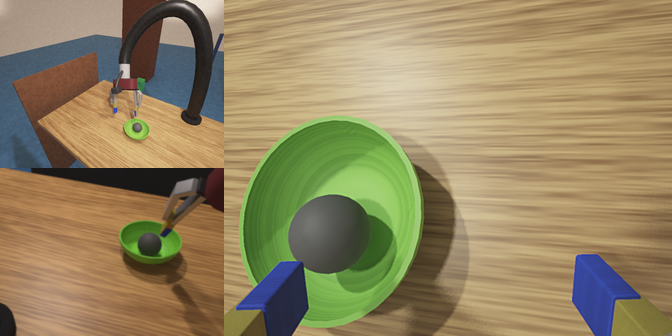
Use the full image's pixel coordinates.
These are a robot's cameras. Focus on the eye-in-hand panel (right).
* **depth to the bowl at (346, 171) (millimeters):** 199
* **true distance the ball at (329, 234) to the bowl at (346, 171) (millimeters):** 59
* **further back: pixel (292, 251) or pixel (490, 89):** pixel (490, 89)
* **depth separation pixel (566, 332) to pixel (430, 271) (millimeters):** 24
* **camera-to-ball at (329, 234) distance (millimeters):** 149
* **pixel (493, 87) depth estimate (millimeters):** 188
